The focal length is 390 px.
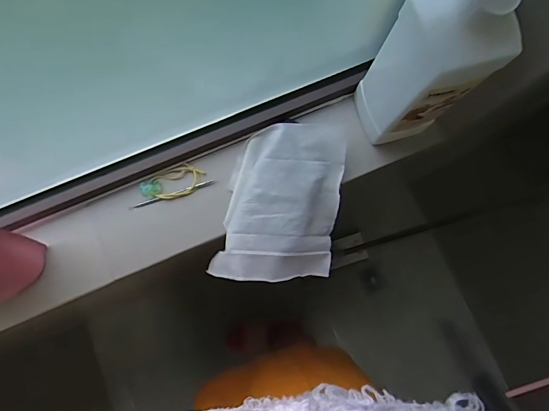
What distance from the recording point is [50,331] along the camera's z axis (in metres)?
1.25

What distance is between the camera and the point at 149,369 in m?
1.32

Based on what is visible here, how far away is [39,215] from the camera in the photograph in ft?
1.50

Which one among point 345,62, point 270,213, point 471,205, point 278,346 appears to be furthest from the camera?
point 278,346

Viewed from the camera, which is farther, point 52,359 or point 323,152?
point 52,359

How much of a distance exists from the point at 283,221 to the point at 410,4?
257 millimetres

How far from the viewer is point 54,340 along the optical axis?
4.097ft

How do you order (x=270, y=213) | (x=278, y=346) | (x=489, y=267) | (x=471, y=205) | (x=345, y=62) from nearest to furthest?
1. (x=270, y=213)
2. (x=345, y=62)
3. (x=471, y=205)
4. (x=489, y=267)
5. (x=278, y=346)

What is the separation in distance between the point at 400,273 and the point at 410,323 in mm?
174

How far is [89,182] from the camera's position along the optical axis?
46.9cm

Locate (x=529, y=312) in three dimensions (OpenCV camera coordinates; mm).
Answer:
(662, 276, 1031)

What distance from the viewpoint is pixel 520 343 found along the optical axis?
3.801 feet

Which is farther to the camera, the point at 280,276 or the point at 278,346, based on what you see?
the point at 278,346

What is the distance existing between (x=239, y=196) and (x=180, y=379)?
1068 millimetres

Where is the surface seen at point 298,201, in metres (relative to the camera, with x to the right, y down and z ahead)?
(0.029, -0.005, 0.465)

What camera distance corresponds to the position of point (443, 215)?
1.20 m

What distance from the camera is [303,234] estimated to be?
0.47 meters

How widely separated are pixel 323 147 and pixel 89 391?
1228 millimetres

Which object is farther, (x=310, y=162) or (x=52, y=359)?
(x=52, y=359)

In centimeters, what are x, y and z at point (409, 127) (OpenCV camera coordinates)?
(16.1, -9.3, 45.8)

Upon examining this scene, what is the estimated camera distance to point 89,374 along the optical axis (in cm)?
126.9

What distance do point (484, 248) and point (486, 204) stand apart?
212 millimetres

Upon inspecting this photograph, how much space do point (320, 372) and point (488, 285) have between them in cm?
88.7
